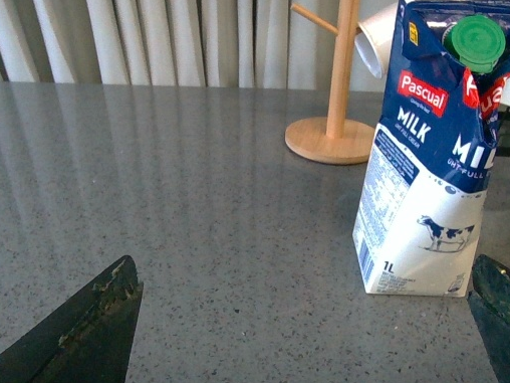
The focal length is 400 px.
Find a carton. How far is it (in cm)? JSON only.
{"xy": [417, 228], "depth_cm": 25.1}
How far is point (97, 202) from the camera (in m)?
0.40
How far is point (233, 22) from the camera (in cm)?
68.1
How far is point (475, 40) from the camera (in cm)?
21.7
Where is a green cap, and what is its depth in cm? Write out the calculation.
Location: (475, 40)
Edge pixels: (455, 26), (498, 57)
Span in the image = sqrt((498 - 455)^2 + (57 - 26)^2) = 53 px
True span: about 2.8 cm
Distance from the camera = focal length * true span / span in the image = 400 * 2.8 / 53 = 21.1 cm
